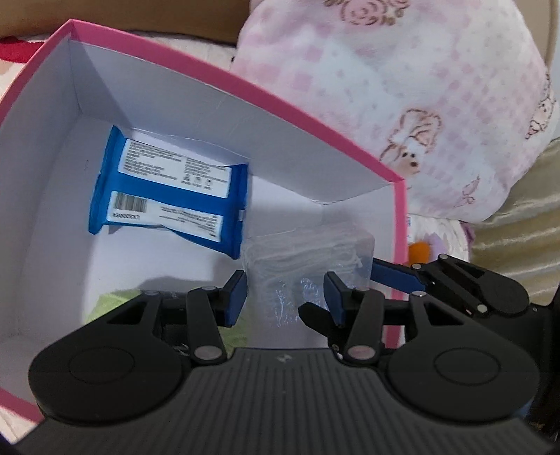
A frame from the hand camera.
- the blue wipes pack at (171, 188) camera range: 182 millimeters
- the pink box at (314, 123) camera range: 164 millimeters
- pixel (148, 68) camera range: 125 millimeters
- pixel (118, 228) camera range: 175 millimeters
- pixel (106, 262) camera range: 165 millimeters
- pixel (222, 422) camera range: 38 millimeters
